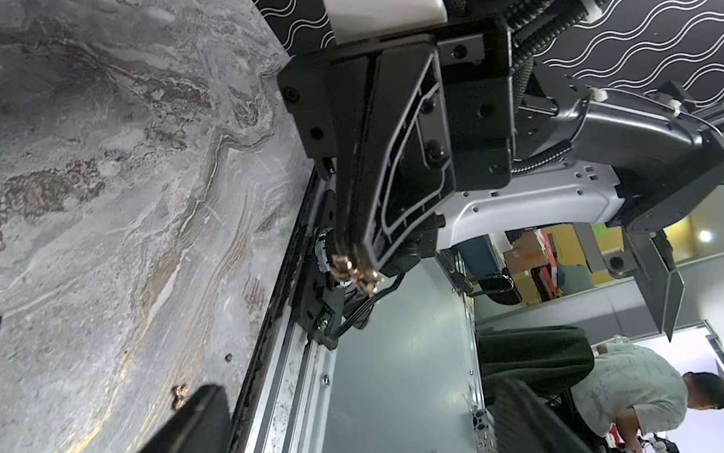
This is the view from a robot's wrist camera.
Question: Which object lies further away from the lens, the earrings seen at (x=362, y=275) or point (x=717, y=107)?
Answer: point (x=717, y=107)

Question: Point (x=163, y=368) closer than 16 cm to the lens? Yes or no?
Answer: no

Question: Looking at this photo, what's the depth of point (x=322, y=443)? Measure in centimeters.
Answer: around 39.3 cm

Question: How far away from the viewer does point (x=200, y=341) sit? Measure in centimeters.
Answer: around 31.0 cm

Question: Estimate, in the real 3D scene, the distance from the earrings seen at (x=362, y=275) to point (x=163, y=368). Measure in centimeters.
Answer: around 21.4 cm

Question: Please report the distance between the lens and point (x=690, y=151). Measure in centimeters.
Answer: around 35.3 cm

